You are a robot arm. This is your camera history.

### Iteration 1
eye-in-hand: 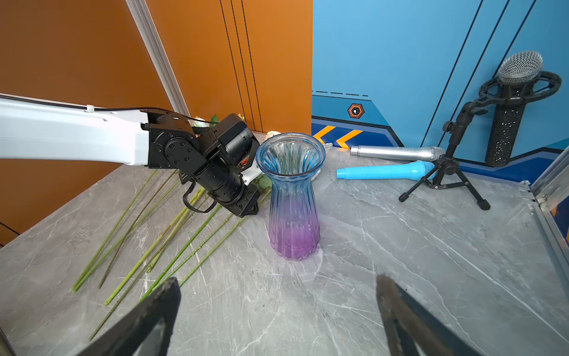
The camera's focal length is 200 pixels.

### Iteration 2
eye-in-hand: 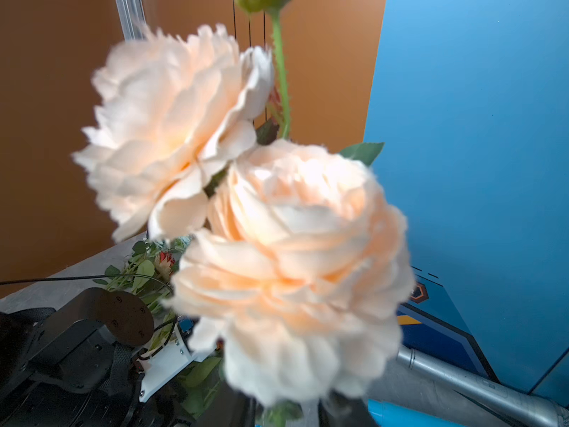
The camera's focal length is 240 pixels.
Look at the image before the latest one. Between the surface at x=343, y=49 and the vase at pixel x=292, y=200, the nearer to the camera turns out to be the vase at pixel x=292, y=200.
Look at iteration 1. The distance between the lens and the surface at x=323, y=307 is 0.339 m.
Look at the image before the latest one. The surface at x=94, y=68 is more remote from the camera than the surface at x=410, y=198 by 0.143 m.
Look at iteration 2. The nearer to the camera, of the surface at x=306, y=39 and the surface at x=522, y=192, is the surface at x=522, y=192.
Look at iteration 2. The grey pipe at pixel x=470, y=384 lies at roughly 0.383 m from the camera.
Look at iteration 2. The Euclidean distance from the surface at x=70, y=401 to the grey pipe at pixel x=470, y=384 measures 0.524 m.
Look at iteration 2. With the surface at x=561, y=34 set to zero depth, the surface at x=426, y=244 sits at 0.162 m.
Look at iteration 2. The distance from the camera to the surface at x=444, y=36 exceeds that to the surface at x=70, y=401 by 0.057 m.
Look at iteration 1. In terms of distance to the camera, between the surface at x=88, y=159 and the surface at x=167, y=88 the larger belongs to the surface at x=167, y=88.
